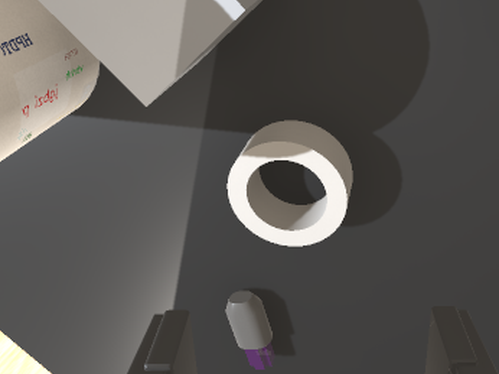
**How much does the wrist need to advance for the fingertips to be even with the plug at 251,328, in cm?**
9.5 centimeters

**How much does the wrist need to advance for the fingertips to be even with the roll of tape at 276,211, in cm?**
9.0 centimeters

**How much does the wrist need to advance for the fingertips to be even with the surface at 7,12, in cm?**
6.6 centimeters

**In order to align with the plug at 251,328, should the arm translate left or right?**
Left

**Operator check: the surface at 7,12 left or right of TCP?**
Left

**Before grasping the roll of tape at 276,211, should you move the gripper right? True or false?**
False

